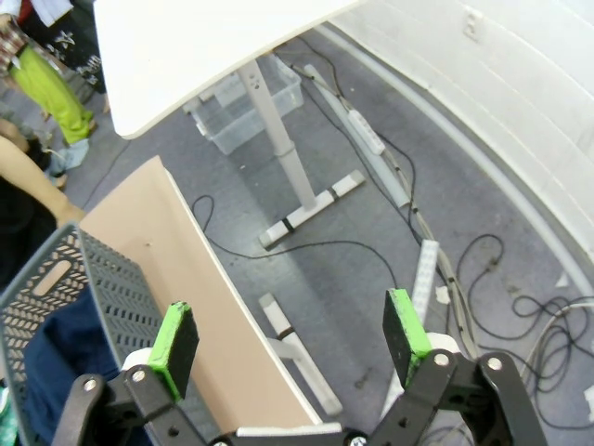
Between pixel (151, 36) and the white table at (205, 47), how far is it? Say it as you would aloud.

twenty-three centimetres

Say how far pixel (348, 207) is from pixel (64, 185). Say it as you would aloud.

one hundred ninety-four centimetres

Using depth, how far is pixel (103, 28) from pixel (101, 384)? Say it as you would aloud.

one hundred nineteen centimetres

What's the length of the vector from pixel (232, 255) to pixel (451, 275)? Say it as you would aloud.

eighty-nine centimetres

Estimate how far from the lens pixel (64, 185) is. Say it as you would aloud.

one hundred ninety-six centimetres

